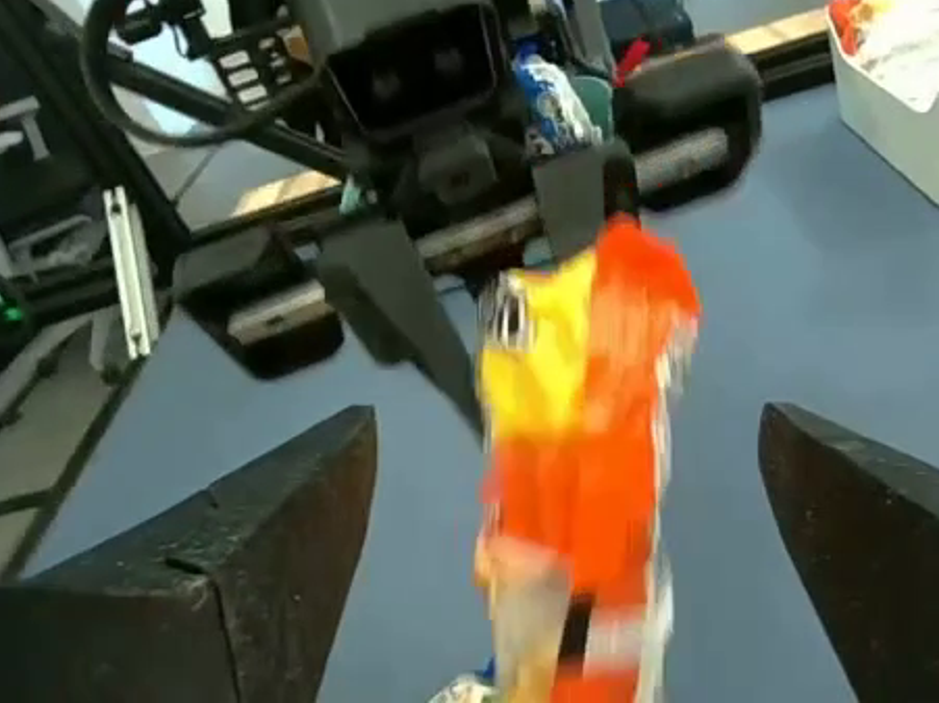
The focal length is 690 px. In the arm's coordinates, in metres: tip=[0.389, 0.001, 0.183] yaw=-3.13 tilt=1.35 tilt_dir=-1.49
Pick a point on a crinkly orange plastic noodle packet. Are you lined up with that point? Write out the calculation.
Crinkly orange plastic noodle packet: pixel (588, 325)
Where the gripper would land if lowered straight down: (602, 496)
Gap right in the image: about 0.004 m
Gap up in the image: about 0.018 m
Image right, in the arm's axes = (cos(yaw), sin(yaw)) = (cos(-3.13), sin(-3.13)) = (-1.000, -0.012)
Image up, in the arm's axes = (-sin(yaw), cos(yaw)) = (0.012, -1.000)
Move = gap right * image right + gap up * image up = 0.004 * (-1.000, -0.012) + 0.018 * (0.012, -1.000) = (-0.004, -0.018) m
Target = tip + move = (0.389, 0.001) + (-0.004, -0.018) = (0.385, -0.017) m
Distance to move = sqrt((-0.004)^2 + (-0.018)^2) = 0.018 m
Lined up (within 0.02 m)? 0.018 < 0.02, so yes
